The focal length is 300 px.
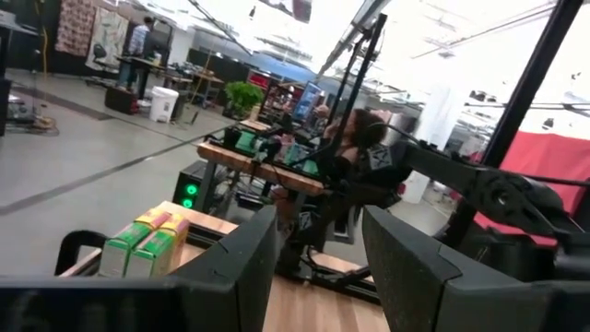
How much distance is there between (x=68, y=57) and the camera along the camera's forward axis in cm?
500.8

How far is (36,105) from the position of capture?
362.3 cm

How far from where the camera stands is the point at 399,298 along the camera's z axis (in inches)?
3.03

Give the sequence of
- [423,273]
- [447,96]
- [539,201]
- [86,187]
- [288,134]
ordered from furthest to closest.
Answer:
[447,96] → [86,187] → [288,134] → [539,201] → [423,273]

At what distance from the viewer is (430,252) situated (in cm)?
7.0

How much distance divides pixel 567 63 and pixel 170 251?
498.7cm

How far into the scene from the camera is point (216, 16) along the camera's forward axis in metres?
5.014

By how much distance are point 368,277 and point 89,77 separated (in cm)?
629.4

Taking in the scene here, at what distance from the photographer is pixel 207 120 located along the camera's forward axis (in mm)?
5716

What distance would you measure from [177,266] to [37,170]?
9.038 feet

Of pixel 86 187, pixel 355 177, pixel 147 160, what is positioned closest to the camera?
pixel 355 177

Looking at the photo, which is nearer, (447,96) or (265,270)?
(265,270)

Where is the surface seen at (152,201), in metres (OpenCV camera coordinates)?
(-1.315, 0.301, 2.708)

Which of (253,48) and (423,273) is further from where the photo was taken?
(253,48)

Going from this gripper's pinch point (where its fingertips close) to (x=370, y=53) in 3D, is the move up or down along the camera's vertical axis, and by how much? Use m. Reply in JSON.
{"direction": "up", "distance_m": 0.682}

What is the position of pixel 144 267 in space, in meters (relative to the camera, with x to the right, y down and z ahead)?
(-0.241, 0.157, 0.468)

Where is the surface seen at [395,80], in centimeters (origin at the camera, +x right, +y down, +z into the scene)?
(168.0, -150.2, 509.8)

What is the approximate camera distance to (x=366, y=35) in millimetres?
2051

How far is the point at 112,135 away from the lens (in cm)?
394.1

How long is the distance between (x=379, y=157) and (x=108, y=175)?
3.067 m

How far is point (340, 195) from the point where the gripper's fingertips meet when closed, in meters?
0.528

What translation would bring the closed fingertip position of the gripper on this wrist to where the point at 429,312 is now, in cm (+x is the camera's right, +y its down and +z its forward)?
(1.8, 1.2, -4.6)

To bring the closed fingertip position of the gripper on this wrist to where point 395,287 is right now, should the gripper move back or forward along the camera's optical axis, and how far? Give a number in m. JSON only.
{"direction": "back", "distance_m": 0.031}

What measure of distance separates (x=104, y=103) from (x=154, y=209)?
18.448 feet

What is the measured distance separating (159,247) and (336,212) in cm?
35.1

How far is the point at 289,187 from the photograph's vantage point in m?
1.740
